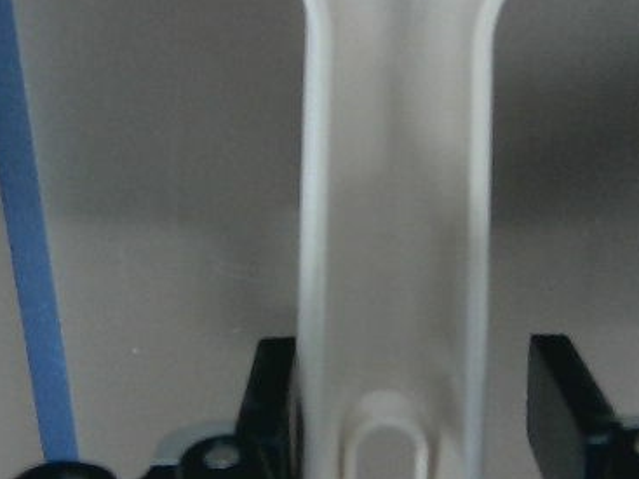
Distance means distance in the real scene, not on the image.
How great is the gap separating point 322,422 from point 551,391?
1.64 inches

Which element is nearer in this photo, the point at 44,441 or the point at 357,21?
the point at 357,21

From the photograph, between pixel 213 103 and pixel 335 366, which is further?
pixel 213 103

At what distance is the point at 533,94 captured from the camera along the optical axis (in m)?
0.201

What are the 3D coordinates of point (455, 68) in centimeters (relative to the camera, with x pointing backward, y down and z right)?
(-14.6, -3.1, 2.5)

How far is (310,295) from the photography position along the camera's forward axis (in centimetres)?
15.2

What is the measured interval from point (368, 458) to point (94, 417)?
77 mm

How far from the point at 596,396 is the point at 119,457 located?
6.12 inches

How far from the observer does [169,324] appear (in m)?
0.224

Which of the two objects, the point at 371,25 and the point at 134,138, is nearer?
the point at 371,25

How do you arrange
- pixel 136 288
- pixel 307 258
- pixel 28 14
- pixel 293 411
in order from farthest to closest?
1. pixel 136 288
2. pixel 28 14
3. pixel 307 258
4. pixel 293 411

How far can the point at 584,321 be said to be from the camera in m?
0.222

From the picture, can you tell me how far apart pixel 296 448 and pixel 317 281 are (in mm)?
30

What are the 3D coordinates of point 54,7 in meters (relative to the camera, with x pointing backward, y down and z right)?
(-0.196, -0.056, -0.064)

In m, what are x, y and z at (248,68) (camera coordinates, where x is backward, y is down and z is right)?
(-0.200, -0.042, -0.018)

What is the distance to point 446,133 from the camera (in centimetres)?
14.7

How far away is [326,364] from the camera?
0.151m

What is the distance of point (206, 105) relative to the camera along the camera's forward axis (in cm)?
20.3

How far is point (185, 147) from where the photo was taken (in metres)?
0.207

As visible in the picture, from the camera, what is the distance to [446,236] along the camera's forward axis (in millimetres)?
150

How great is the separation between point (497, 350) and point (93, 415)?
0.372 ft

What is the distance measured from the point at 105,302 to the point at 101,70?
62 mm

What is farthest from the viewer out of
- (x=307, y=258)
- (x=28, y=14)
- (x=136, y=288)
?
(x=136, y=288)
